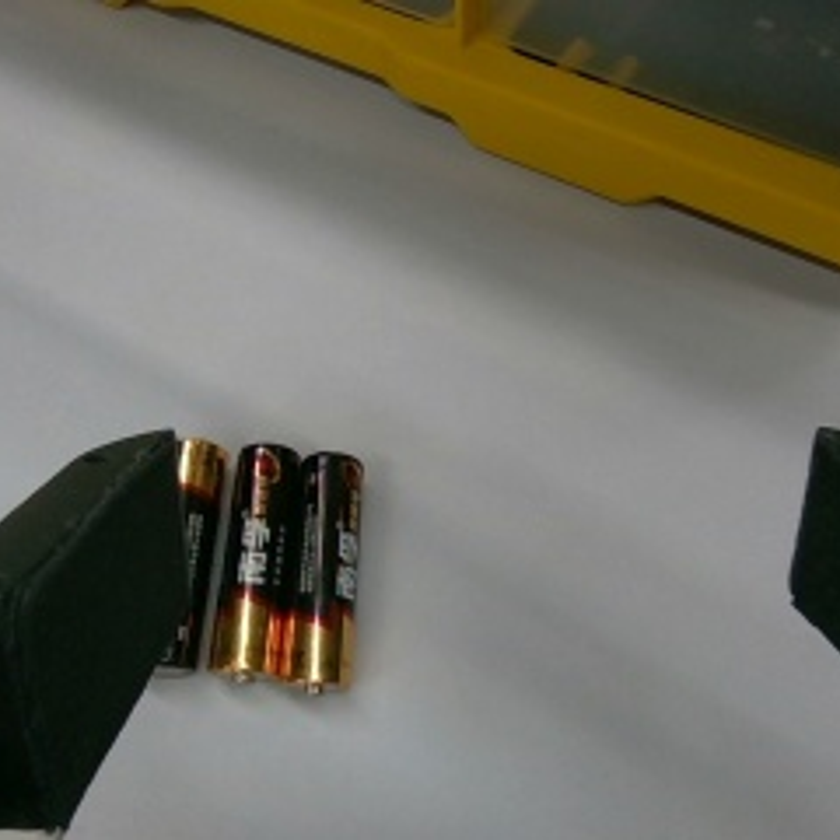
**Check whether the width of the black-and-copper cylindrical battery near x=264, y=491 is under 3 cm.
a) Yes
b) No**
a) Yes

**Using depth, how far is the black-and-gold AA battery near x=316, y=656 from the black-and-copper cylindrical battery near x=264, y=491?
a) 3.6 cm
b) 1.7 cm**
a) 3.6 cm

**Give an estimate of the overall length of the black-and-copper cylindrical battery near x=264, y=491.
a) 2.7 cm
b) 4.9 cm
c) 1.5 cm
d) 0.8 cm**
b) 4.9 cm

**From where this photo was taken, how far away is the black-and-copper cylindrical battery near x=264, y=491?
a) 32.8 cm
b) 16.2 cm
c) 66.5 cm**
b) 16.2 cm

